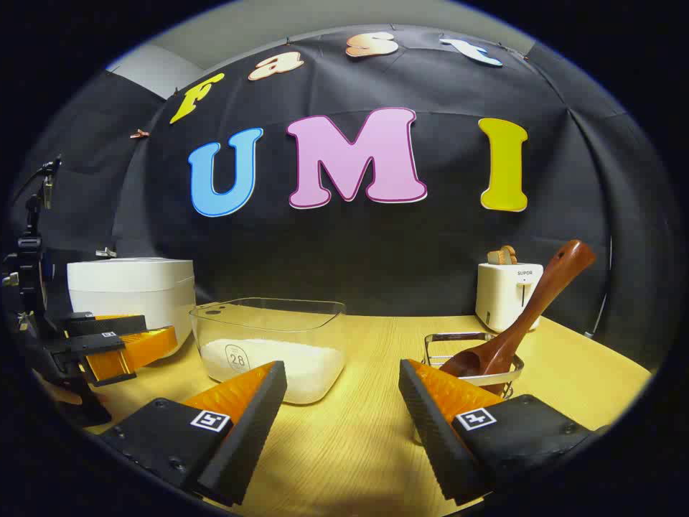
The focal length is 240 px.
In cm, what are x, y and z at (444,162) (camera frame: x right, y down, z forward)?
(25.6, -27.8, 50.2)

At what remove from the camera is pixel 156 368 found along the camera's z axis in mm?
256

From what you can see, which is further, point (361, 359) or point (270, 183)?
point (270, 183)

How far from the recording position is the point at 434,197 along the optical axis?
0.53 m

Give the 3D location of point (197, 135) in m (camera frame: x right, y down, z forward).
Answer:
(-0.548, -0.536, 0.618)

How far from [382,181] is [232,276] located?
0.56 metres

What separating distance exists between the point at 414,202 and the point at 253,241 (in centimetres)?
46.8

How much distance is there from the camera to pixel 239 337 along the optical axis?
227mm

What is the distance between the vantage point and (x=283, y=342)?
21.9 cm

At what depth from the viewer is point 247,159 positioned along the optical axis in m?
0.59

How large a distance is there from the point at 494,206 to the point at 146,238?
129.3 centimetres

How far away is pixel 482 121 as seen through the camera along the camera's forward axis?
17.38 inches

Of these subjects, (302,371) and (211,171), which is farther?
(211,171)

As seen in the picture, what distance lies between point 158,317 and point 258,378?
307mm

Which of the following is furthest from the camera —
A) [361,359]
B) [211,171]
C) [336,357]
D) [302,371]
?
[211,171]

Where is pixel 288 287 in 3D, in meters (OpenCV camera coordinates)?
(-0.165, 0.098, 0.665)

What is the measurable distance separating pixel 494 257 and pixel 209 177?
2.889 ft

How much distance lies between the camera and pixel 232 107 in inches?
22.79

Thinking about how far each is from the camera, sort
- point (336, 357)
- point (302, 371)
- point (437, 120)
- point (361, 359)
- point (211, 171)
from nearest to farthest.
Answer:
1. point (302, 371)
2. point (336, 357)
3. point (361, 359)
4. point (437, 120)
5. point (211, 171)

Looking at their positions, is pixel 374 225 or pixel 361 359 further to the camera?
pixel 374 225

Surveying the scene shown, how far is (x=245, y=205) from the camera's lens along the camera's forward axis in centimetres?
62.4

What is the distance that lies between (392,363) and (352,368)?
7.0 centimetres

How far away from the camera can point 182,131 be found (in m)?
0.63
